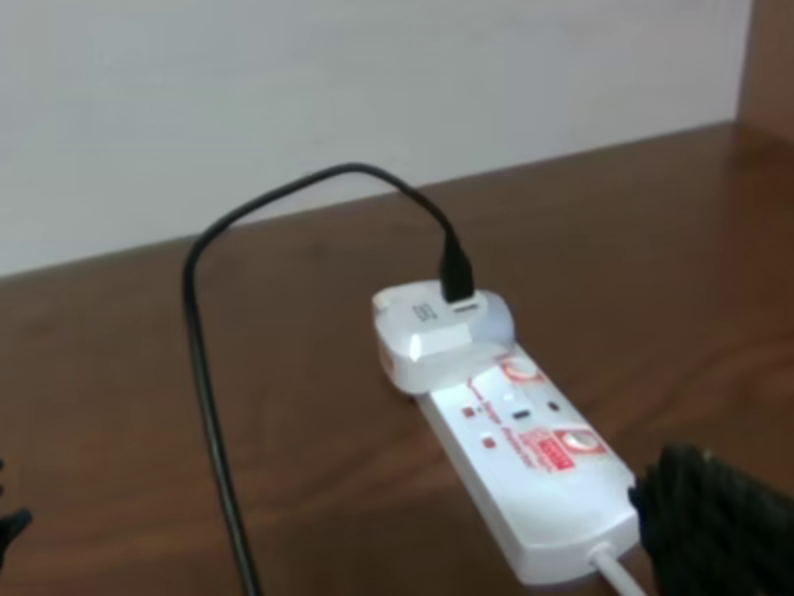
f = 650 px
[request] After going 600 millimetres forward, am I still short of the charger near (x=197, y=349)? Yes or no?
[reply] no
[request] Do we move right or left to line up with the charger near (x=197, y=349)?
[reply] left
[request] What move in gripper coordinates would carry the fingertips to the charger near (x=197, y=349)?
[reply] left by 77 millimetres, down by 158 millimetres, forward by 312 millimetres
